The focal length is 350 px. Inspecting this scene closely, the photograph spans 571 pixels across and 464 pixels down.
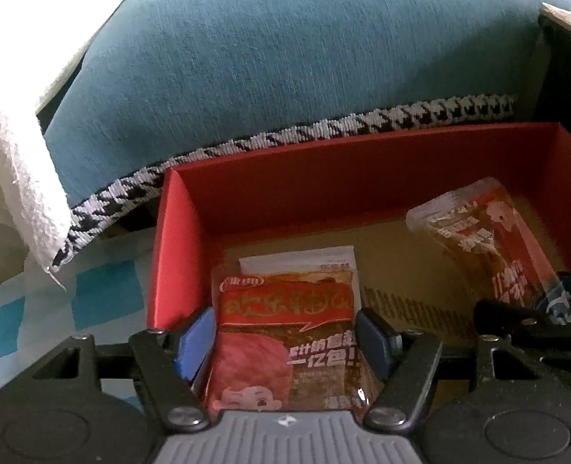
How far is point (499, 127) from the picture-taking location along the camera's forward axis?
187mm

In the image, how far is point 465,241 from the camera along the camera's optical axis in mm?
150

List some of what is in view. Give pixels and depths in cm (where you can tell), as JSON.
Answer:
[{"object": "white-edged packet", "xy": [296, 259]}, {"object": "broad teal fabric cushion", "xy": [306, 42], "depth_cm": 16.4}, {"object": "red-and-orange printed snack packet", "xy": [288, 329], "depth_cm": 14.4}]

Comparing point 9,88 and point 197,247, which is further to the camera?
point 197,247

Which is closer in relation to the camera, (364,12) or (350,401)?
(350,401)

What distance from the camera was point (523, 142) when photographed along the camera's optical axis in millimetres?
196

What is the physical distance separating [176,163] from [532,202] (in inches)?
10.43

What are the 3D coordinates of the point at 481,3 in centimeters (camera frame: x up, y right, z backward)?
(16.2, 13.9, -17.4)

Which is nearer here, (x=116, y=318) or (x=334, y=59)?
(x=334, y=59)

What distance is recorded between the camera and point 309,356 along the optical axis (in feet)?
0.457

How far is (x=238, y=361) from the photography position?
13.9 centimetres

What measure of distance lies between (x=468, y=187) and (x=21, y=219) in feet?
0.807

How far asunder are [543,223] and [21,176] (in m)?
0.340

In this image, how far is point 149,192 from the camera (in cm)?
19.6

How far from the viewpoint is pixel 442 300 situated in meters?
0.190

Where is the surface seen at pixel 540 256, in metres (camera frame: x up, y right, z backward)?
(-0.013, 0.138, -0.150)

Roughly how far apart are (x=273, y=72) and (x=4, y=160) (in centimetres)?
14.5

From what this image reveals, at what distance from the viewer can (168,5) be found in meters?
0.157
